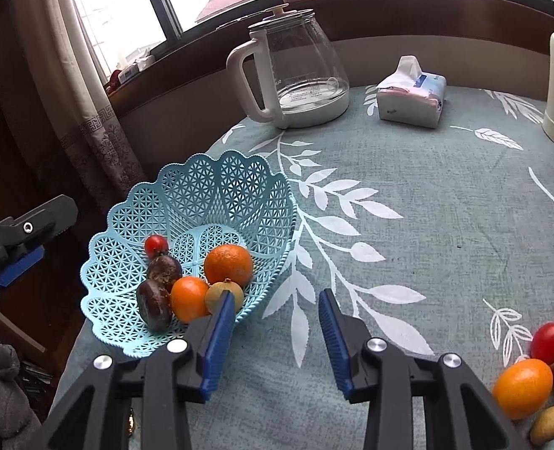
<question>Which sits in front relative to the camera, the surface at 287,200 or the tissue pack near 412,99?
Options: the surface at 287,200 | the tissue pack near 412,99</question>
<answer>the surface at 287,200</answer>
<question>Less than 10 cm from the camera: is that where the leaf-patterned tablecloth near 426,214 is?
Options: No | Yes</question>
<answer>No</answer>
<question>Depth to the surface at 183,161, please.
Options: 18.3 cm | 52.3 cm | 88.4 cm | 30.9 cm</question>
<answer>88.4 cm</answer>
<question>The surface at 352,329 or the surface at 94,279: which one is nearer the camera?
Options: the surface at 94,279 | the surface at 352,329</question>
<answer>the surface at 352,329</answer>
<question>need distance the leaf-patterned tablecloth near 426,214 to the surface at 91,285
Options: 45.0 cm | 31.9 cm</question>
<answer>31.9 cm</answer>
